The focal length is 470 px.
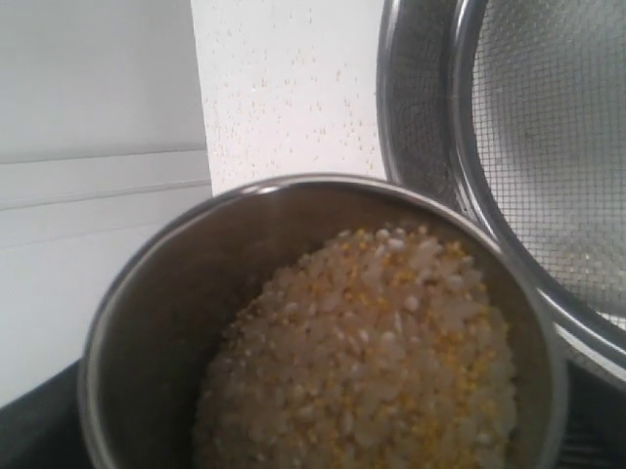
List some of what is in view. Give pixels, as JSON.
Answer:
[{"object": "steel cup", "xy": [167, 323]}]

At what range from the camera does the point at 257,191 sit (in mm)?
90
